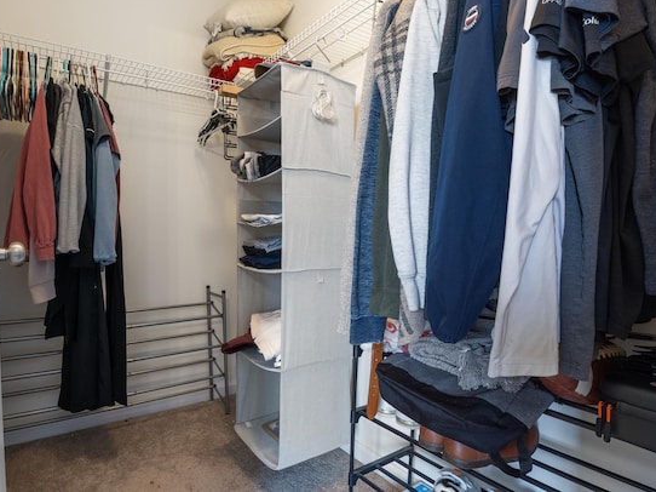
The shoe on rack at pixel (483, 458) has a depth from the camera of 98 centimeters.
